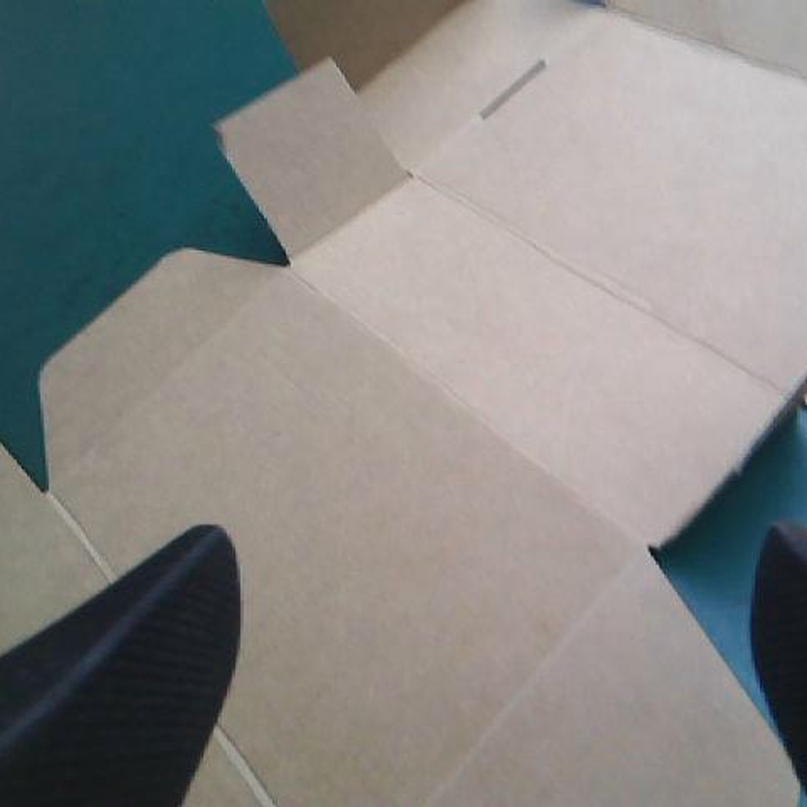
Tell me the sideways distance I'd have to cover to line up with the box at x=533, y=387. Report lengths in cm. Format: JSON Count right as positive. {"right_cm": 2.4}
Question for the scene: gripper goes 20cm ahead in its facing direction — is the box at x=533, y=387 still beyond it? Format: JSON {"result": true}
